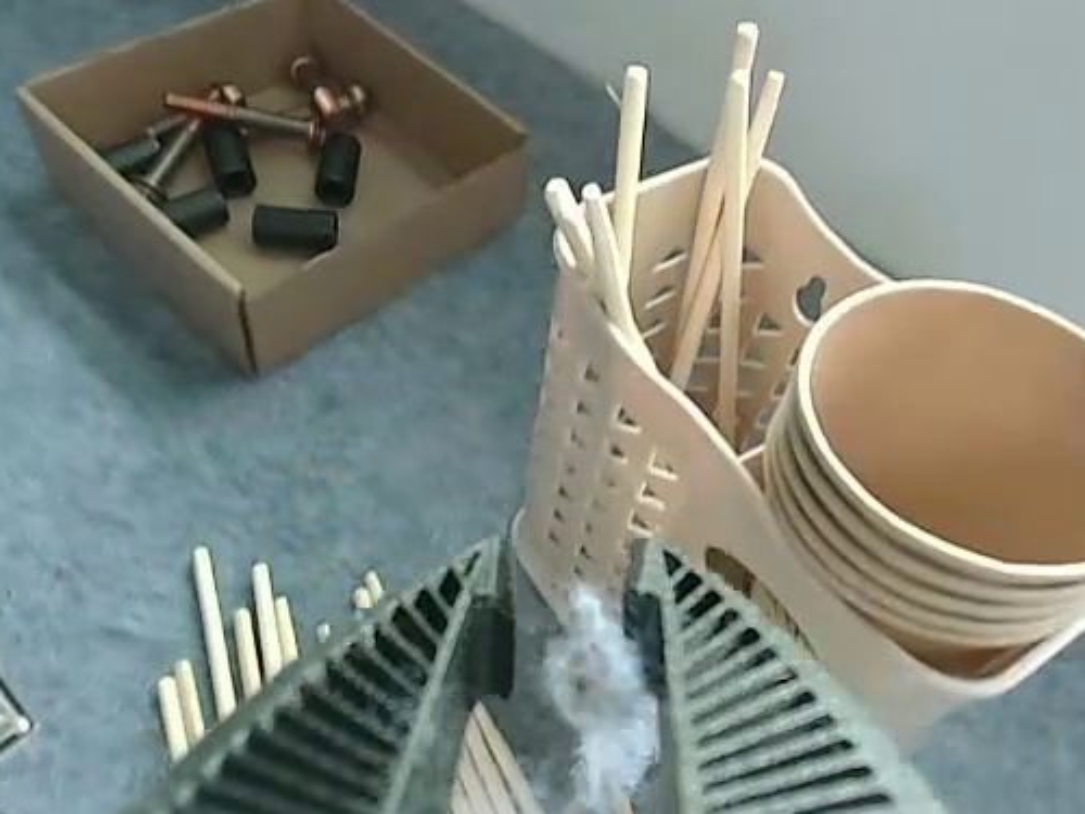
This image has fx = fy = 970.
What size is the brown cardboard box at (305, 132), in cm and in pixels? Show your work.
Physical size ≈ 15.8 cm
Edges: (116, 246), (425, 61)
Apparent size = √((425 - 116)² + (246 - 61)²) = 360 px
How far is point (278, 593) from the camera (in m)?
0.338
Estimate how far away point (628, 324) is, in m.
0.232
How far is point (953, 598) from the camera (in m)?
0.176
